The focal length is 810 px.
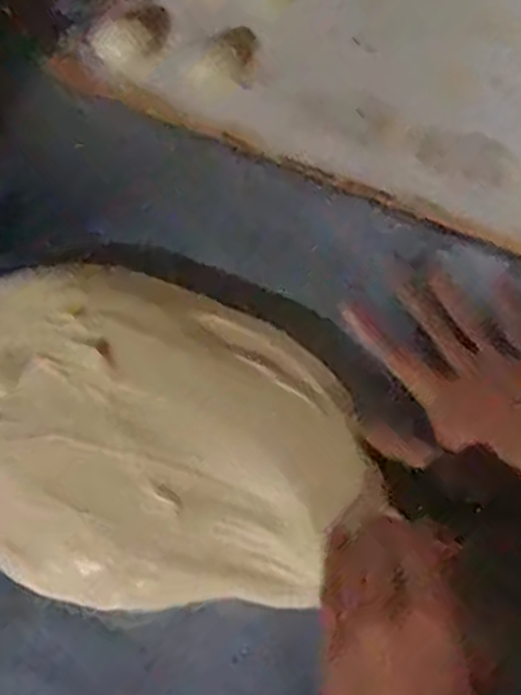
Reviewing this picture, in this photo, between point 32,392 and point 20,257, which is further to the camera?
point 20,257

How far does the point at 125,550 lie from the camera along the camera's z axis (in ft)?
1.64

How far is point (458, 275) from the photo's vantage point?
1.865 feet

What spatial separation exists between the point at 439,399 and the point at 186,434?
0.518 ft

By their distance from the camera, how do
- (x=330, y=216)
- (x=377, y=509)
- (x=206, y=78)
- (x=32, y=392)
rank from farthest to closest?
(x=206, y=78), (x=330, y=216), (x=32, y=392), (x=377, y=509)

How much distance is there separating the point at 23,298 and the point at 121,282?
0.07 meters

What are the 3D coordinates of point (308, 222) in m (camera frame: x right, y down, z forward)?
(0.037, -0.095, 0.606)

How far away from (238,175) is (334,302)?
14.1 centimetres

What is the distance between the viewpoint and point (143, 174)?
66.9 centimetres

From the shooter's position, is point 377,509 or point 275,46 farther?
point 275,46

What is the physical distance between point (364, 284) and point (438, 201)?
94mm

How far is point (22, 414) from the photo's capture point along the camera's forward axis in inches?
21.24

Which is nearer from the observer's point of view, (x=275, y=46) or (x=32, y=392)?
(x=32, y=392)

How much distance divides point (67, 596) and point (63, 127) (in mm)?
364

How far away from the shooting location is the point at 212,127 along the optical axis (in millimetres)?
656

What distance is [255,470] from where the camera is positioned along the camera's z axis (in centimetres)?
49.8

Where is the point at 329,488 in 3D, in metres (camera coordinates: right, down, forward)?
(0.042, 0.082, 0.489)

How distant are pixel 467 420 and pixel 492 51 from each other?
346 mm

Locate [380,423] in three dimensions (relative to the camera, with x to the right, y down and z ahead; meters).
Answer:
(0.078, 0.048, 0.521)

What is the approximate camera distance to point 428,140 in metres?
0.62

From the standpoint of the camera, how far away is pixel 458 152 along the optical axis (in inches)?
24.16

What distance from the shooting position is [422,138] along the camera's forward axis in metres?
0.62

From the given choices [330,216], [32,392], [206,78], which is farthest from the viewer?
[206,78]
